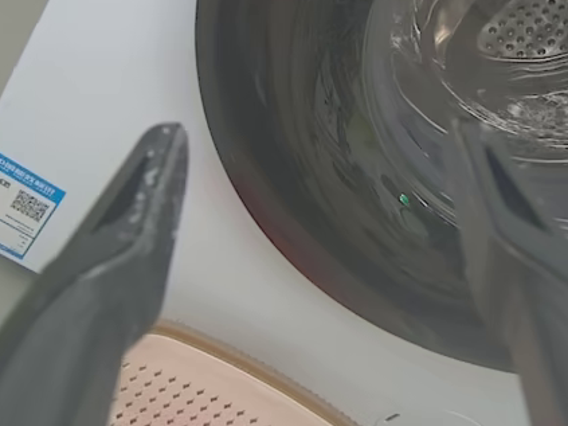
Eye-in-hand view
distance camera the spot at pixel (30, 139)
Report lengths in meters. 0.525
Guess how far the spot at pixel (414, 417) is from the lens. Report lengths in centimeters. 68.5
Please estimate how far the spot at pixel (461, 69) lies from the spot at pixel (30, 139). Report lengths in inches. 13.2
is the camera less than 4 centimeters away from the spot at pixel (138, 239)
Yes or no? no
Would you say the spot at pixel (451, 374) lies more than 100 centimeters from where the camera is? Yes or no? no
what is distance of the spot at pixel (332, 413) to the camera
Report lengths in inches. 22.4
